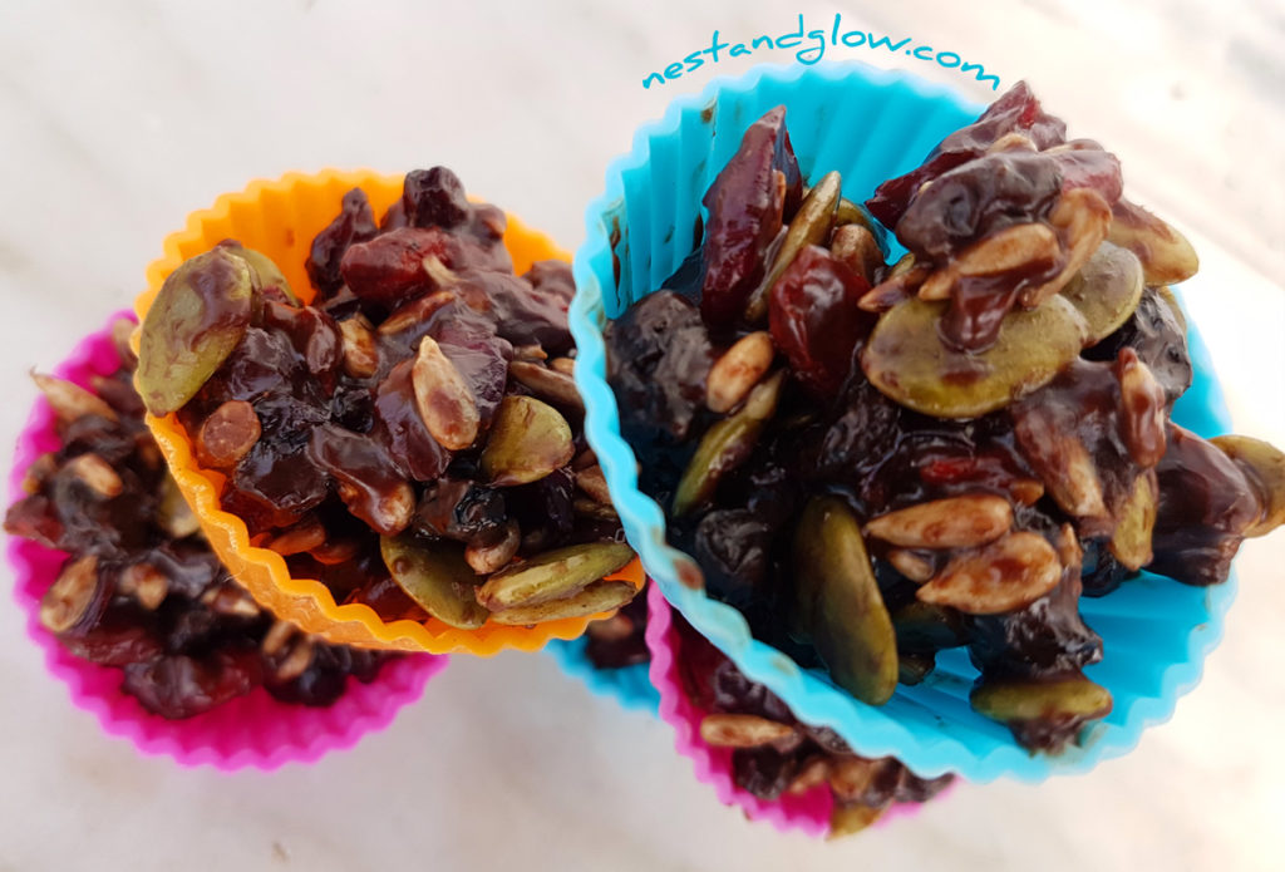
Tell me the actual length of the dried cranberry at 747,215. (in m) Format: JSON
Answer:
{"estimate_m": 0.014}
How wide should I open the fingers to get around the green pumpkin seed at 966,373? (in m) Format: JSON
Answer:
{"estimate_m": 0.007}
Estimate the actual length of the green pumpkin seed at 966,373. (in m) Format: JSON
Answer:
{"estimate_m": 0.013}
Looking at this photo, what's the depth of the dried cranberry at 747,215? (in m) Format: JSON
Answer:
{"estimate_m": 0.076}
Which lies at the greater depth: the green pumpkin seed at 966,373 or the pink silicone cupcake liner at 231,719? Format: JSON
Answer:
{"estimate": "pink silicone cupcake liner"}
